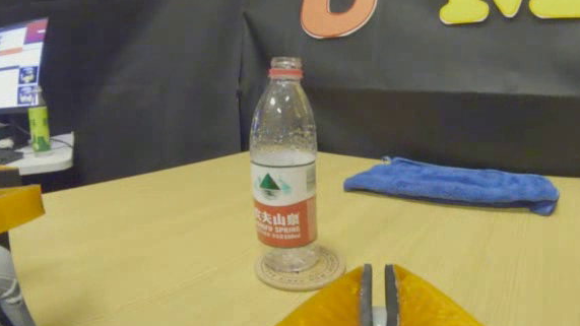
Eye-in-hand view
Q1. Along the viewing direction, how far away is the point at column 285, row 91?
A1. 27.2 centimeters.

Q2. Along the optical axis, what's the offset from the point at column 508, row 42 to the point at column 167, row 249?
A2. -11.1 centimeters.

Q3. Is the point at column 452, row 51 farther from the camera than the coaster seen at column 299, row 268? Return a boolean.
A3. True

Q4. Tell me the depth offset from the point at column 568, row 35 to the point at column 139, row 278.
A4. -8.0 centimeters.

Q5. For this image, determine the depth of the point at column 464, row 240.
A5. 33.6 centimeters.

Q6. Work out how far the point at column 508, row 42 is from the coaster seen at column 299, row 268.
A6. 59.0 centimeters.

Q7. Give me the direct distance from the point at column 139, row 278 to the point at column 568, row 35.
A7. 77.7 centimeters.

